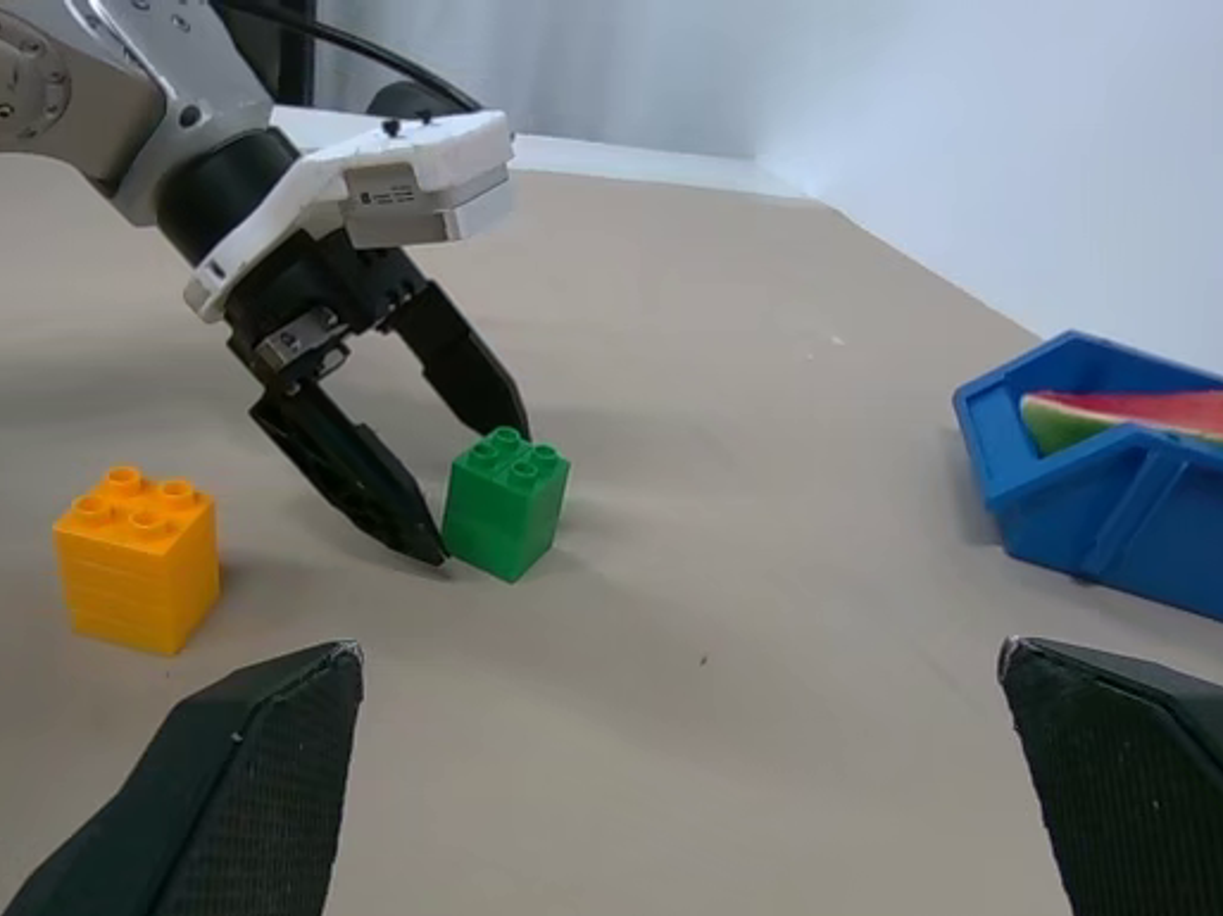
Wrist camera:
For someone opposite the camera, to bring the green cube seen at [505, 488] closer to the yellow-orange cube seen at [136, 546], should I say move it to your left or right?
right
If columns are counted from the image's right edge, is the green cube seen at [505, 488]'s column number minus the yellow-orange cube seen at [136, 546]'s positive or negative?
negative
